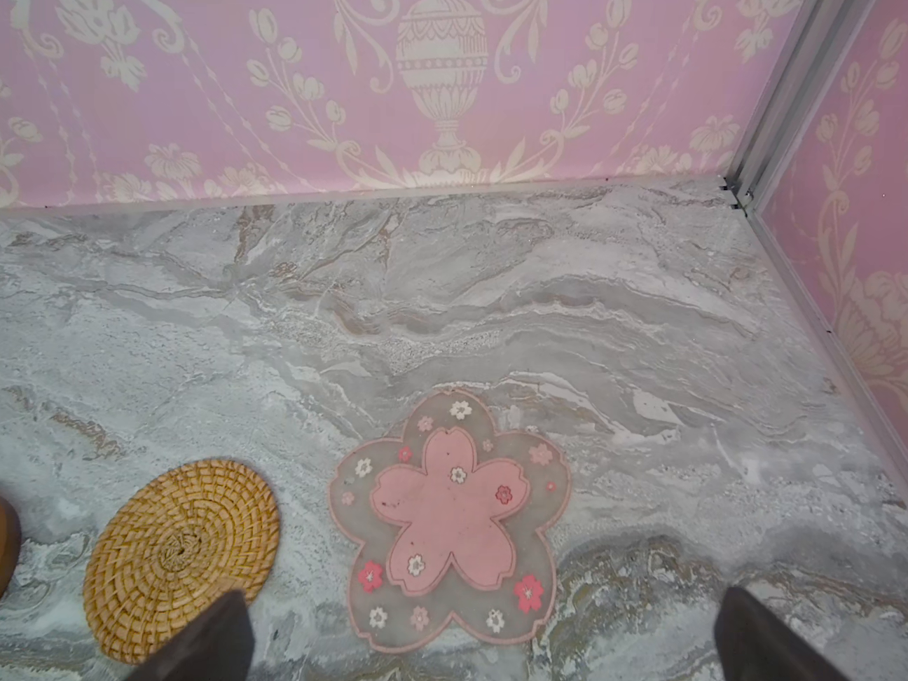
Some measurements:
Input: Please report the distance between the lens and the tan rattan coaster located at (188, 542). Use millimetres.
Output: 283 millimetres.
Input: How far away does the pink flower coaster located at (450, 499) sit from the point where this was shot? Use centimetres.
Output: 30.0 centimetres.
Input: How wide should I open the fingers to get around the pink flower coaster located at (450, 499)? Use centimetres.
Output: 13.6 centimetres.
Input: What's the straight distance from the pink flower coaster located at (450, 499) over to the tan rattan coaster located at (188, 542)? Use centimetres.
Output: 15.8 centimetres.
